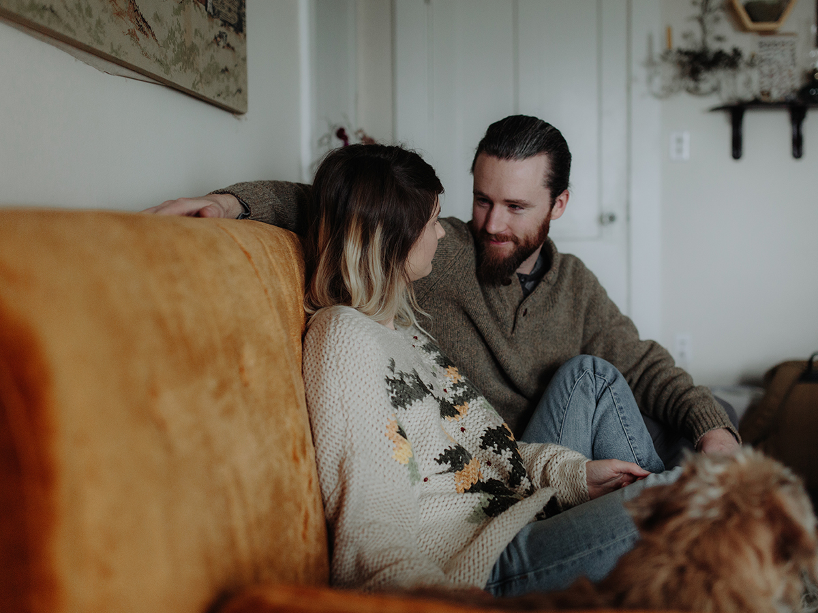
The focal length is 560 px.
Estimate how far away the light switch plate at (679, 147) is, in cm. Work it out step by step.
Edges: (679, 131), (679, 161)
Physical size ~ 14.5 cm
Apparent size = 161 - 131 = 30 px
Distance = focal length * physical size / apparent size = 560 * 14.5 / 30 = 270.7 cm
